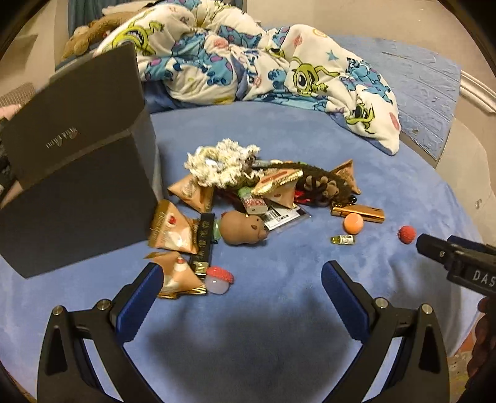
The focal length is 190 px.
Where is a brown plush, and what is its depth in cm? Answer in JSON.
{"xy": [238, 228], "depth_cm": 17.7}
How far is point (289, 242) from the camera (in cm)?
19.2
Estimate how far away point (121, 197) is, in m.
0.154
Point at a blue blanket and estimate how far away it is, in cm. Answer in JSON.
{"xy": [272, 340], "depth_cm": 12.6}
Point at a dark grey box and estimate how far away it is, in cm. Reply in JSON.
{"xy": [92, 157], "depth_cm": 11.8}
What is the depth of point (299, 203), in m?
0.234
